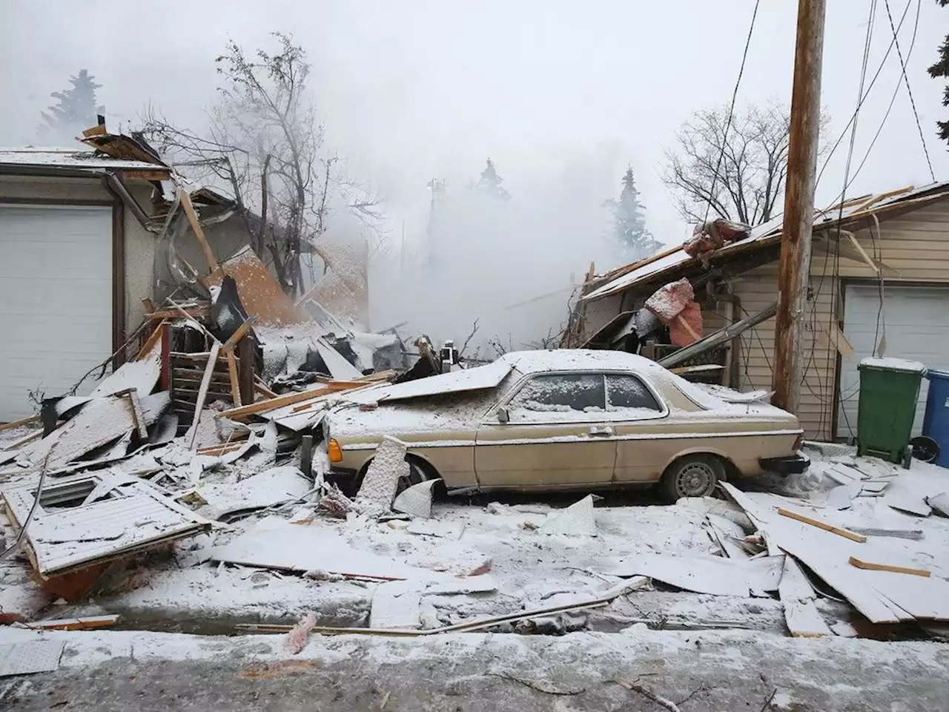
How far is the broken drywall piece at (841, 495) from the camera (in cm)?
610.2
